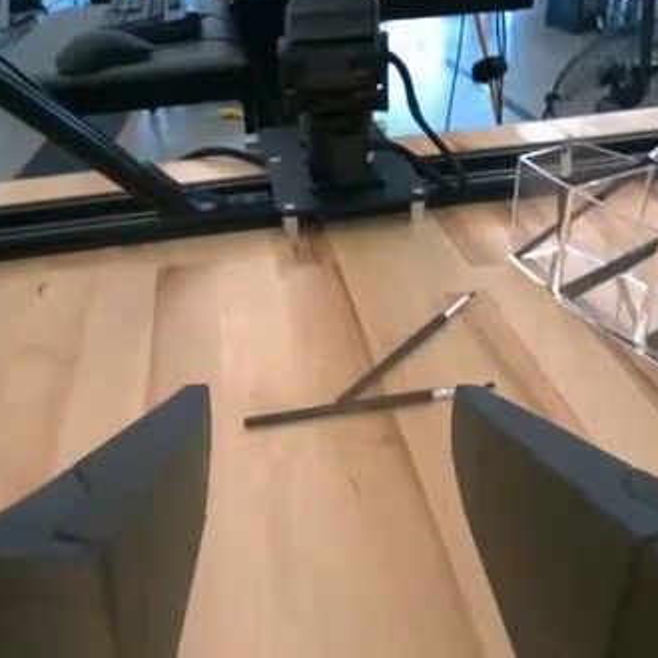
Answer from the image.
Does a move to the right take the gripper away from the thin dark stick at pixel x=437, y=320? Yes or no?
no
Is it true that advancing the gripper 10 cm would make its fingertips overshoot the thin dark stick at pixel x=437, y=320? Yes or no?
no
